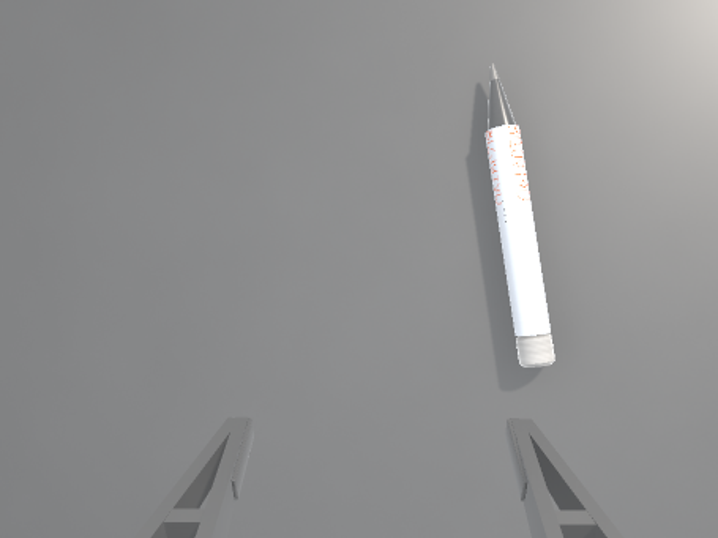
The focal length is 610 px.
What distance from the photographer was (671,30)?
17.8 cm

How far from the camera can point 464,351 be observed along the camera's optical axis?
186mm

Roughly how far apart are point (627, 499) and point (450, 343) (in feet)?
0.220

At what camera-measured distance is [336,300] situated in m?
0.195

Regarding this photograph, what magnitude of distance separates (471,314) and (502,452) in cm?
4.2

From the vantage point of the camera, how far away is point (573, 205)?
0.181m

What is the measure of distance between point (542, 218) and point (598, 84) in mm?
44

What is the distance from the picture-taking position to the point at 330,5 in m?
0.200

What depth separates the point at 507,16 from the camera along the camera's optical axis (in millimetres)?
188

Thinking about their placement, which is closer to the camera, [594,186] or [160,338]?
[594,186]

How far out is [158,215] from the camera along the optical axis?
0.686 ft

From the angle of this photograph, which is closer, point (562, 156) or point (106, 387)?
point (562, 156)

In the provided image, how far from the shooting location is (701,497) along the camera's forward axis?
0.561 ft

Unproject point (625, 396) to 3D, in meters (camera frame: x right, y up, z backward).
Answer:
(0.078, -0.037, -0.176)

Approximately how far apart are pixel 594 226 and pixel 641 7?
2.67 inches

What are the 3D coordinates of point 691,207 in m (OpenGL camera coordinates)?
(0.097, 0.018, -0.175)
